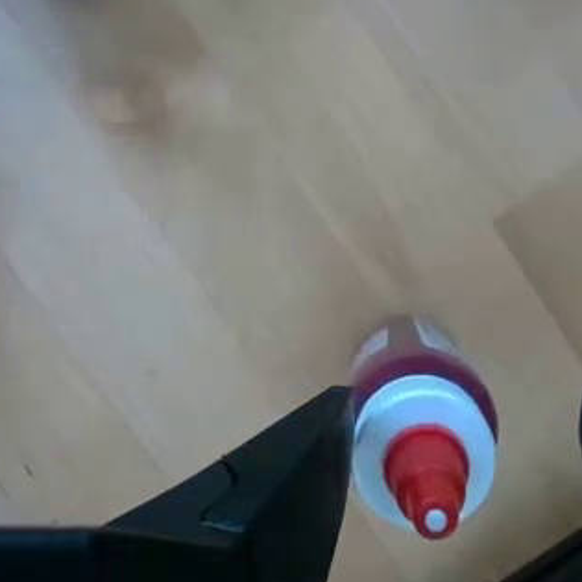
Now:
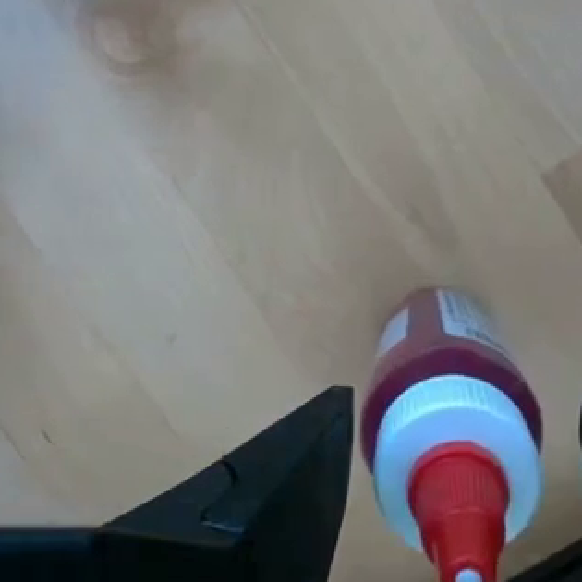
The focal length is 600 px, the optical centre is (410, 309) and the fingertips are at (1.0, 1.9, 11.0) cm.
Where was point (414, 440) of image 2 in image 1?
[391, 422]
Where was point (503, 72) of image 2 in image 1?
[455, 134]
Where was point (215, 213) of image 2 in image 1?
[196, 255]
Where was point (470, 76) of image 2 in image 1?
[426, 136]
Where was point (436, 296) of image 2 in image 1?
[412, 318]
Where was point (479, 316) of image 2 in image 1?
[444, 339]
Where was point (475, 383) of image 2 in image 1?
[443, 383]
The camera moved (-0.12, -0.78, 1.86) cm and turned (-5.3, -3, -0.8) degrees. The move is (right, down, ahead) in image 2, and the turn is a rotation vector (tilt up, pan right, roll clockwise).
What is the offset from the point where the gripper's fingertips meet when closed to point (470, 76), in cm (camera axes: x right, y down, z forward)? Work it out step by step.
Match in image 1: (426, 136)
Lens distortion: small
Without the rotation = (426, 136) rotated by (5.3, 3, 0.8) degrees = (461, 74)
Parallax in x = 461 - 470 = -9 px, too small to triangulate
Depth ≈ 17.5 cm
Right of the camera = (x - centre x) * depth / focal length = (470 - 410) * 17.5 / 600 = 1.8 cm
Down from the camera = (y - centre y) * depth / focal length = (76 - 309) * 17.5 / 600 = -6.8 cm
From the fingertips = (right, down, depth) - fingertips = (1.8, -6.8, 17.5) - (1.0, 1.9, 11.0) = (0.8, -8.7, 6.5) cm
Is that point where the fingertips would close? no
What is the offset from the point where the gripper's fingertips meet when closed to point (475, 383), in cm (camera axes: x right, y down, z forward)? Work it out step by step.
Match in image 1: (443, 383)
Lens distortion: small
Without the rotation = (443, 383) rotated by (5.3, 3, 0.8) degrees = (474, 328)
Parallax in y = 328 - 383 = -55 px
Pixels from centre = 328 - 309 = 19 px
Depth = (focal length * move down - pixels from centre * move ahead) / parallax = (600 * (-0.78) - 19 * 1.86) / (-55) = (-468 - 35.34) / (-55) = -503.34 / (-55) = 9.2 cm
Right of the camera = (x - centre x) * depth / focal length = (475 - 410) * 9.2 / 600 = 1.0 cm
Down from the camera = (y - centre y) * depth / focal length = (383 - 309) * 9.2 / 600 = 1.1 cm
From the fingertips = (right, down, depth) - fingertips = (1.0, 1.1, 9.2) - (1.0, 1.9, 11.0) = (0.0, -0.8, -1.8) cm
Is that point where the fingertips would close? maybe
